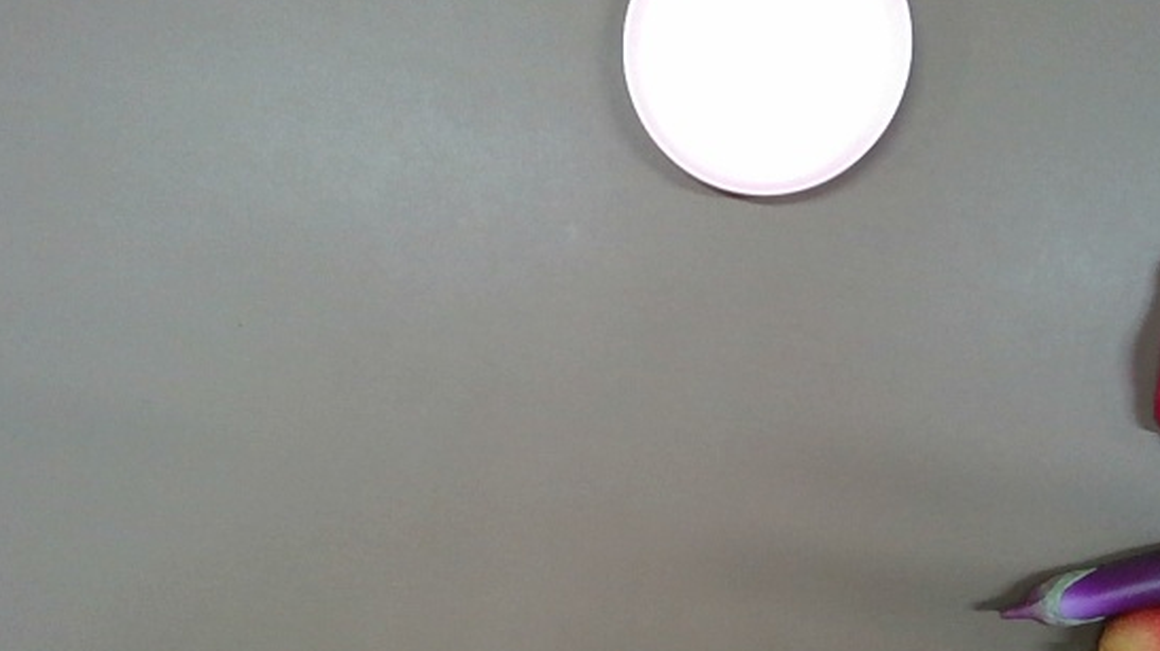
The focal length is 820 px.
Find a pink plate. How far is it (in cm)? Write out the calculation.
Pixel: (768, 47)
Opposite edges: (624, 49), (910, 49)
Span in the image = 910 - 624 = 286 px
True span ~ 19.8 cm
Distance = focal length * true span / span in the image = 820 * 19.8 / 286 = 56.8 cm
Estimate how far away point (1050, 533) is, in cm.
64.0
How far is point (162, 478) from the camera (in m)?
0.65
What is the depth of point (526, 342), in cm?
62.3
